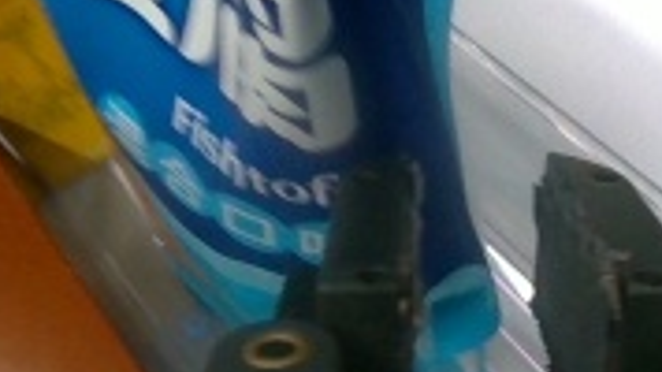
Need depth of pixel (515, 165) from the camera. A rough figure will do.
I'd estimate 0.26 meters.

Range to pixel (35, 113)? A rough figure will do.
The depth is 0.25 meters.

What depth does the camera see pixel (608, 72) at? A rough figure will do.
The camera is 0.27 meters from pixel (608, 72).

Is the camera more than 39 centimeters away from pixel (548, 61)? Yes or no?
no

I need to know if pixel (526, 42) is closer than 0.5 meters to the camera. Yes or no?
yes

